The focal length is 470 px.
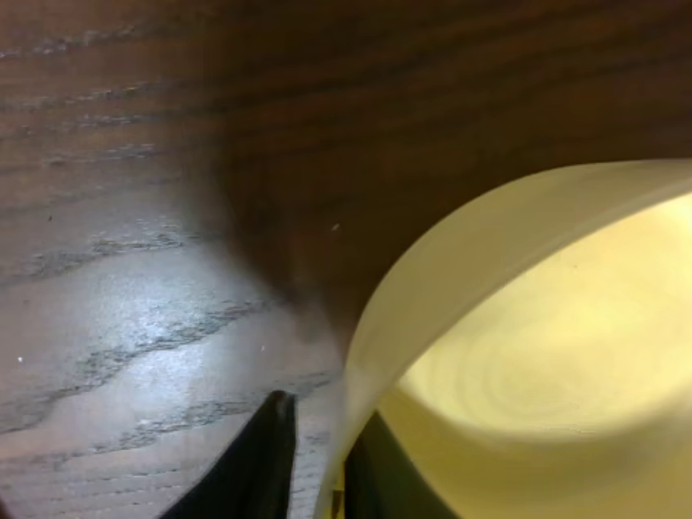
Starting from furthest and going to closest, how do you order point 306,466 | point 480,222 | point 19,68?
1. point 306,466
2. point 480,222
3. point 19,68

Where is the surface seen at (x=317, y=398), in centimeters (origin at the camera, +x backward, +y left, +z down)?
(-11.8, 0.7, 3.5)

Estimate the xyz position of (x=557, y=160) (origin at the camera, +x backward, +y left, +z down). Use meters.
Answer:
(-0.101, -0.044, -0.021)

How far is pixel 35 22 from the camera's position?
0.078 metres

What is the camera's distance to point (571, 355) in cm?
12.0

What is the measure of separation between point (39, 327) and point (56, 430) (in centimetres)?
3.0

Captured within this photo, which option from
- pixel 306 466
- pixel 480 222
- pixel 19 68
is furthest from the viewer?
pixel 306 466

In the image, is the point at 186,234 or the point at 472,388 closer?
the point at 186,234

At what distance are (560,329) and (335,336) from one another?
0.180 feet

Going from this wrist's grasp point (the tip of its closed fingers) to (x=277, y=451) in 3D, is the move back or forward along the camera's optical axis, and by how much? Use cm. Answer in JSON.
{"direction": "back", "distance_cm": 2.0}

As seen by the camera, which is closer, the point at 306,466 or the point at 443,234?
the point at 443,234

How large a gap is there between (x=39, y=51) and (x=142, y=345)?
0.209 feet

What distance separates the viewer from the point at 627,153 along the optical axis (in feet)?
0.334

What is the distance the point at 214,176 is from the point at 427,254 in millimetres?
48

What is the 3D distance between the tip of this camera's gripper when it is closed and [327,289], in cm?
3.0

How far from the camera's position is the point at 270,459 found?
7.0 centimetres

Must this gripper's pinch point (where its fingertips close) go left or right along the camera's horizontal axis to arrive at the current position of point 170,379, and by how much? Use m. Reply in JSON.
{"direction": "left", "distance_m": 0.036}

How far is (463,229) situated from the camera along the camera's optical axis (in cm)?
10.3

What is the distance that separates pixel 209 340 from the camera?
0.108 metres

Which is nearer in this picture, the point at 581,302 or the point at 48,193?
the point at 48,193

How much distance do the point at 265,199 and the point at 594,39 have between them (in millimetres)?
70

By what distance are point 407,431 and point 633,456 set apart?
0.064 m

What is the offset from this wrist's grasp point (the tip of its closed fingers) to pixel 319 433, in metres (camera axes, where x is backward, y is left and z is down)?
(-0.029, 0.000, 0.011)

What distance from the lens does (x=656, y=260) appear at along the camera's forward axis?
11.2 centimetres

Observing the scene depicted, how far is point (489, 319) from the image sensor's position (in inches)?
4.45

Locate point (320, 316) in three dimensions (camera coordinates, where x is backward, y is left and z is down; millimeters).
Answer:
(-109, 6, 13)

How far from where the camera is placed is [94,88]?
3.28 inches
